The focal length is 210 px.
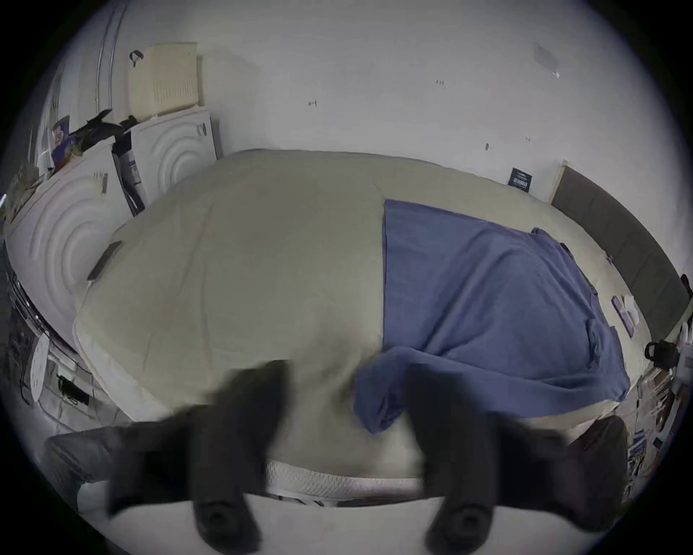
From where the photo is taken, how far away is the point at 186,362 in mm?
180

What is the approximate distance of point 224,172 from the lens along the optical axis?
2.118ft

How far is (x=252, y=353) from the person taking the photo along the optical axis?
0.656 ft

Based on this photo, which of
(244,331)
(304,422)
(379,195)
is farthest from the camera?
(379,195)

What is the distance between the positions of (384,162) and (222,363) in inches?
35.88

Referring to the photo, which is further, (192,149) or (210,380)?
(192,149)

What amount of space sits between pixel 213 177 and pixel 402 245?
0.74 m

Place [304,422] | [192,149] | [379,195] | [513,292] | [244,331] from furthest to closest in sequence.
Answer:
1. [192,149]
2. [379,195]
3. [513,292]
4. [244,331]
5. [304,422]

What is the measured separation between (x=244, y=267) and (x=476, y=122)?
1258 millimetres

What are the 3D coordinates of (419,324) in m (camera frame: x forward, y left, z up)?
(0.236, -0.088, -0.056)

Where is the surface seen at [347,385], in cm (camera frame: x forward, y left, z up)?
(18.5, 0.0, -10.6)

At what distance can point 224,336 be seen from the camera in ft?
0.69

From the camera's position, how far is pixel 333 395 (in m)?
0.18

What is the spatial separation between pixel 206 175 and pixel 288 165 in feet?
1.15

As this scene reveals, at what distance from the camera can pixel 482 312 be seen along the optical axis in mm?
248

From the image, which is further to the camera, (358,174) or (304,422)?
(358,174)

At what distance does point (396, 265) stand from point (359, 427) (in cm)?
22.3

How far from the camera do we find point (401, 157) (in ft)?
3.08

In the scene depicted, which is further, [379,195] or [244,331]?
[379,195]

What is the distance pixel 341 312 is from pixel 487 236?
1.246 feet

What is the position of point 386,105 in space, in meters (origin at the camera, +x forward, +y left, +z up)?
(0.781, -0.199, 0.871)

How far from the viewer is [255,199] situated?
17.65 inches

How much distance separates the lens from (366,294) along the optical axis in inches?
10.40
